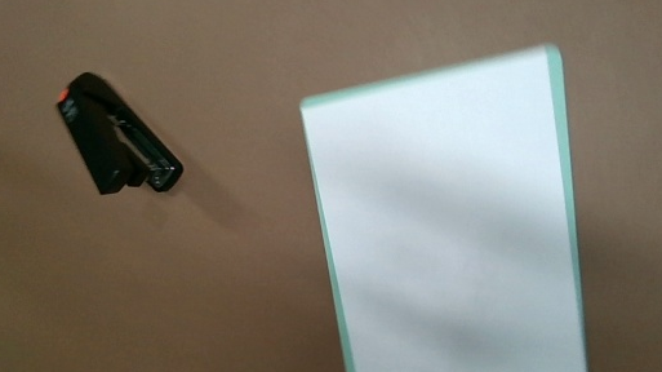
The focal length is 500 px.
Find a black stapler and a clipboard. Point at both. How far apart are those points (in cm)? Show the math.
Black stapler: at (121, 150), depth ≈ 45.0 cm
Clipboard: at (439, 165), depth ≈ 43.5 cm
Difference in the image plane ≈ 28.5 cm
Depth difference = 45.0 - 43.5 = 1.5 cm
Total distance = √(difference in the image plane² + depth difference²) = √(28.5² + 1.5²) = 28.5 cm
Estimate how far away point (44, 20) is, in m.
0.512
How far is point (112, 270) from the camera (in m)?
0.558
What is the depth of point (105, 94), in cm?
48.8
